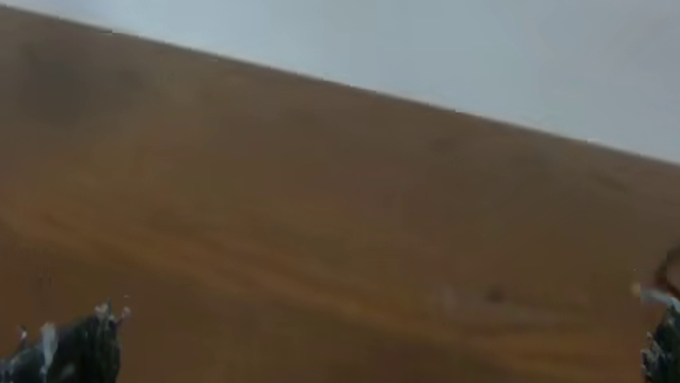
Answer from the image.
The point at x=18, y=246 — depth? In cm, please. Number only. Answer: 34.6
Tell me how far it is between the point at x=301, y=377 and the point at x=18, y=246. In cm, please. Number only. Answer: 19.8
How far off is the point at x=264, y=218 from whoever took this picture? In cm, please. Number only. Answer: 40.2
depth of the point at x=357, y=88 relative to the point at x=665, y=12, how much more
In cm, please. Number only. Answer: 11.4
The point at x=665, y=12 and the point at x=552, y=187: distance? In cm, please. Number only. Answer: 21.6
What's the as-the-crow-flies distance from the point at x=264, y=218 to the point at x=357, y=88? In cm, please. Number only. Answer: 27.4
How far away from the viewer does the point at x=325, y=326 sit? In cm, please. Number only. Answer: 32.5
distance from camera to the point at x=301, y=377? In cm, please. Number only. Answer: 29.3
